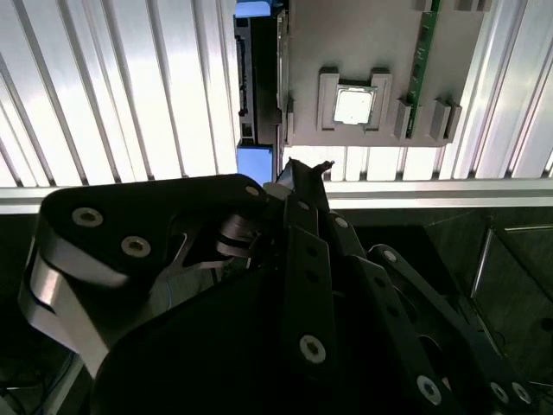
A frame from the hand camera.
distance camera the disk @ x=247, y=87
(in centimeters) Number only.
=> 18.1
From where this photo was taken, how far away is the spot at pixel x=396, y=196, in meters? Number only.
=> 0.391
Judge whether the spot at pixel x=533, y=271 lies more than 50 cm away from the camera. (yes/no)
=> yes
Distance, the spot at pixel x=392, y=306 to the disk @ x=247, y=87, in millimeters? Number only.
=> 137
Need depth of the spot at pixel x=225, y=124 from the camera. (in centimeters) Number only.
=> 35.1
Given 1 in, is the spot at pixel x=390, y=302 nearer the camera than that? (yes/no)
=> no
